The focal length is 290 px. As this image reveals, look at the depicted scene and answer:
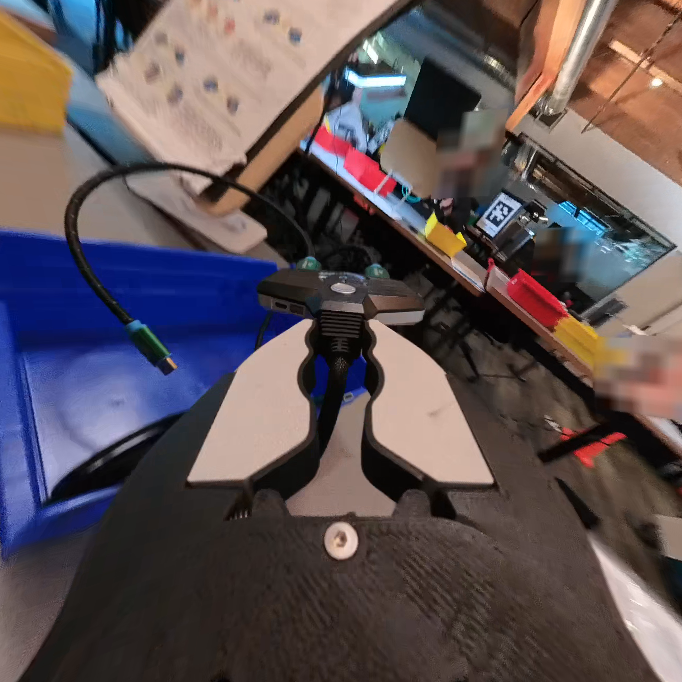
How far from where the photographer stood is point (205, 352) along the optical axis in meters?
0.351

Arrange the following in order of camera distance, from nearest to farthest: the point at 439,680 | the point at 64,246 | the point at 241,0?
the point at 439,680 → the point at 64,246 → the point at 241,0

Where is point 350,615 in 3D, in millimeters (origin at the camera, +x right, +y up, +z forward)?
(1, -40, 42)

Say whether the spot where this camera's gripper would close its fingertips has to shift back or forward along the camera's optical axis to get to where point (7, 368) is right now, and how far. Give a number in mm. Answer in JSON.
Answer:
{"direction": "forward", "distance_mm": 53}

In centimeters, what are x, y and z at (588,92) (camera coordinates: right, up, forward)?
(410.8, 412.5, 475.1)

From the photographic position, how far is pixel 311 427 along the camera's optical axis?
7.5 cm

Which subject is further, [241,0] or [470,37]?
[470,37]

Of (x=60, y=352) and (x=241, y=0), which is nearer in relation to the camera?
(x=60, y=352)

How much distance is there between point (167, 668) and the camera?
0.038 m

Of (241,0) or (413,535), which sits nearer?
(413,535)

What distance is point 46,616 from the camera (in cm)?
17.2

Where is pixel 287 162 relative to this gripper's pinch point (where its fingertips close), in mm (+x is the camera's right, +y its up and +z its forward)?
(-390, 1285, 1927)

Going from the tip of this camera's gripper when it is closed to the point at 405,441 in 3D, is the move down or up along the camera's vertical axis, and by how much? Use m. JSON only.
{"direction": "down", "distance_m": 0.033}

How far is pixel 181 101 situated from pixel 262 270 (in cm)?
30.1

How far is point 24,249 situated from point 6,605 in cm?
23.8

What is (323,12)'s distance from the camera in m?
0.394

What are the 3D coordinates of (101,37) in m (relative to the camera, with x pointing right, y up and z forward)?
(-2.072, 2.620, 2.470)

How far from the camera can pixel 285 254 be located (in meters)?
2.143

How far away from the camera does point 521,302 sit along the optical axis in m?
1.448

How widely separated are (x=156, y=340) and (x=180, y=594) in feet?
0.508

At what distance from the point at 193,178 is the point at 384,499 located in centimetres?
49.6

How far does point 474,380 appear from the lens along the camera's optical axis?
7.955 ft

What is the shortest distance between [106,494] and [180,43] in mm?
612

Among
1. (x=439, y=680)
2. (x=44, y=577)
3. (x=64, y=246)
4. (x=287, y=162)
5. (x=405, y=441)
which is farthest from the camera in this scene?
(x=287, y=162)

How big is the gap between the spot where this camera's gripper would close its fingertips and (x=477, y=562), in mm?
109

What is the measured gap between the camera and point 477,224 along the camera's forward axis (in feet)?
7.413

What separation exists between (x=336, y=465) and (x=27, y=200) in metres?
0.514
